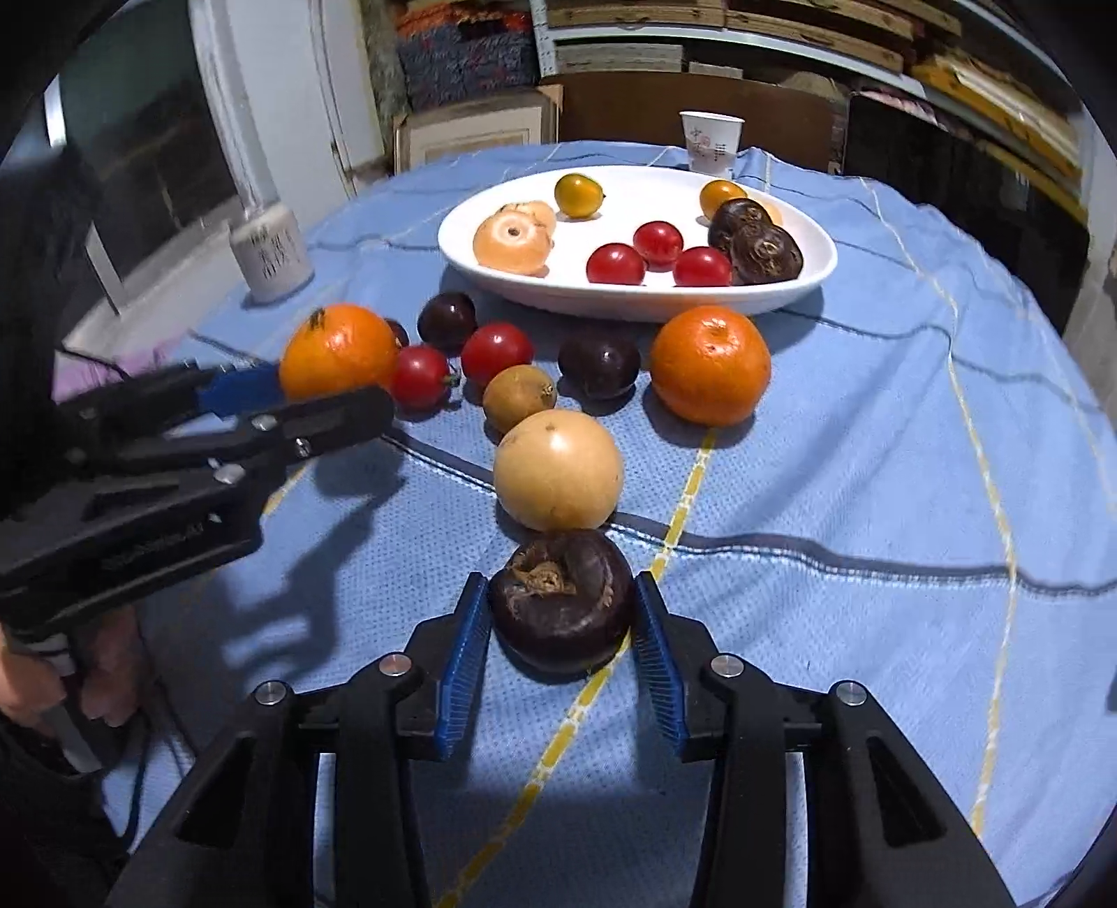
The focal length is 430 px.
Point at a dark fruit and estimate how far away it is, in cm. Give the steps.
Pixel: (564, 594)
Edge pixels: (500, 637), (629, 569)
Size in pixels = sqrt((629 - 500)^2 + (637 - 569)^2) = 146 px
Real size: about 3.9 cm
Distance from the camera = focal length * real size / size in pixels = 430 * 3.9 / 146 = 11.5 cm
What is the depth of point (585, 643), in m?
0.10
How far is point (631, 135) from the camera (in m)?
0.99
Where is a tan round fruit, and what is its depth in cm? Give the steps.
Pixel: (556, 468)
Edge pixels: (493, 473), (623, 466)
Size in pixels = sqrt((623 - 493)^2 + (473 - 466)^2) = 130 px
Real size: about 4.0 cm
Distance from the camera = focal length * real size / size in pixels = 430 * 4.0 / 130 = 13.2 cm
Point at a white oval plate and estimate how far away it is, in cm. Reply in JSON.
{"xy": [637, 193], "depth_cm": 30.9}
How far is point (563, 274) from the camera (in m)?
0.24
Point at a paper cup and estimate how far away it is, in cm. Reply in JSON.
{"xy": [711, 133], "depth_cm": 34.4}
